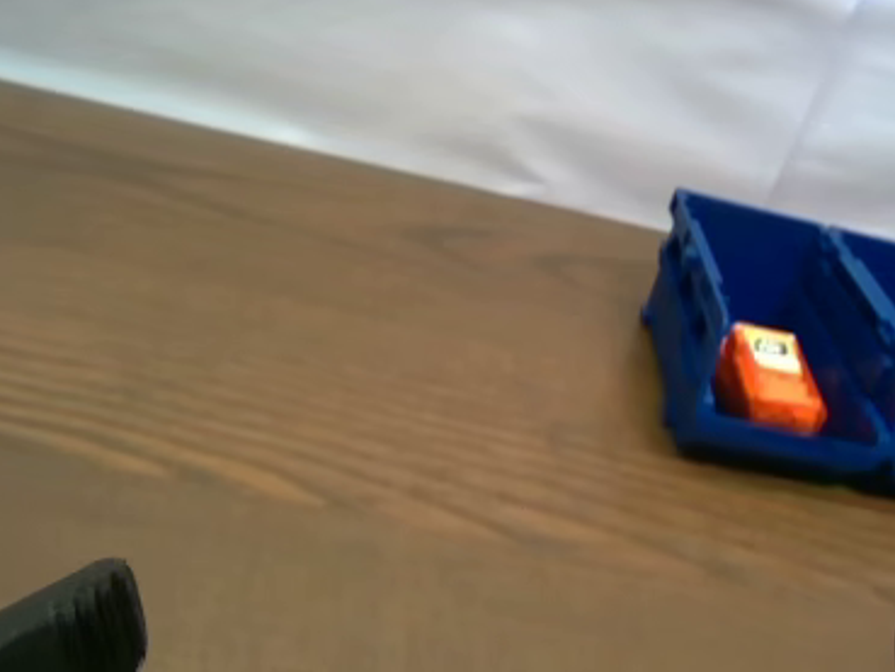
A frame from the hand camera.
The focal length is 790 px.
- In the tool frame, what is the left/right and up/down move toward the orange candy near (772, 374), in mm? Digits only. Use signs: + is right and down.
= (+116, +122)
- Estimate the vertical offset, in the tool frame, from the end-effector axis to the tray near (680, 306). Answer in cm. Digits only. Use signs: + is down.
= +10.6
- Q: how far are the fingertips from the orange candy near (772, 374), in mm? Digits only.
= 323
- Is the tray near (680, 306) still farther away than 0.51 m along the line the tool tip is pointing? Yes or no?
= no
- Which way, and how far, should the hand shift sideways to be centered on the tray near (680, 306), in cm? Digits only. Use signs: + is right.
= +7.4
